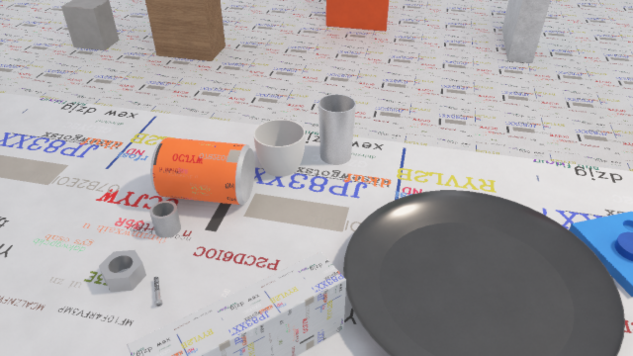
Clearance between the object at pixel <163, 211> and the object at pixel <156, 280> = 63 mm
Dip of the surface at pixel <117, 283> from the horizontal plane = 88°
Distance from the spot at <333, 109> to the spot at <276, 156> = 112 mm
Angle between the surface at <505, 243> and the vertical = 90°
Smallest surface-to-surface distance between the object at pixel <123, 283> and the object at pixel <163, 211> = 42 mm
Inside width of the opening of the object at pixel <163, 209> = 24 mm
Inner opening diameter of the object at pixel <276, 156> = 64 mm
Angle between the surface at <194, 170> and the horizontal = 53°
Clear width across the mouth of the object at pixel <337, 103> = 46 mm
